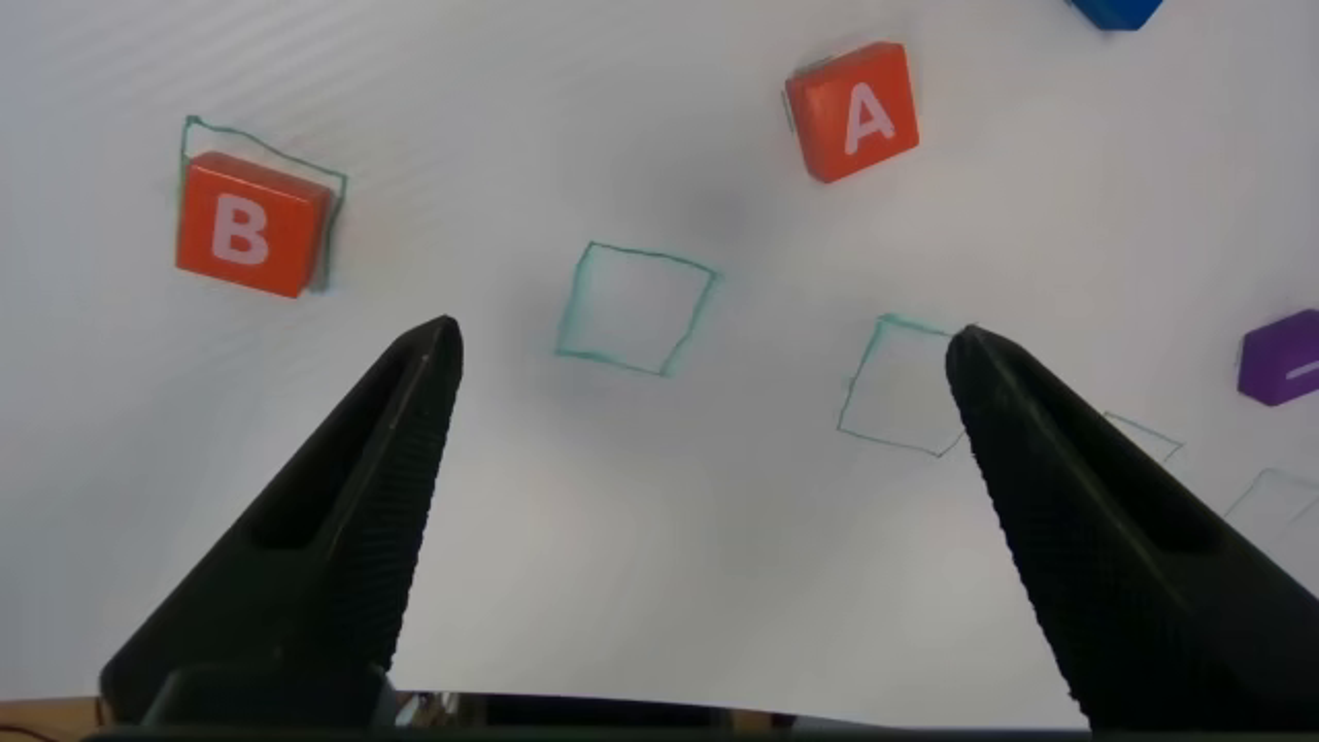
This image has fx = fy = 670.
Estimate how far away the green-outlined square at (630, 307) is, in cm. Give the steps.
Physical size: about 4.3 cm
Edges: (569, 295), (696, 321)
Apparent size = sqrt((696 - 569)^2 + (321 - 295)^2) = 130 px
Depth = focal length * physical size / apparent size = 670 * 4.3 / 130 = 22.2 cm
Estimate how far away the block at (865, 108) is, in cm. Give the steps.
Physical size: about 3.3 cm
Edges: (796, 131), (912, 93)
Apparent size = sqrt((912 - 796)^2 + (131 - 93)^2) = 122 px
Depth = focal length * physical size / apparent size = 670 * 3.3 / 122 = 18.1 cm
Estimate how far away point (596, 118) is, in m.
0.188
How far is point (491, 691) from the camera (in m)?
0.289
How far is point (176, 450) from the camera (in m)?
0.211
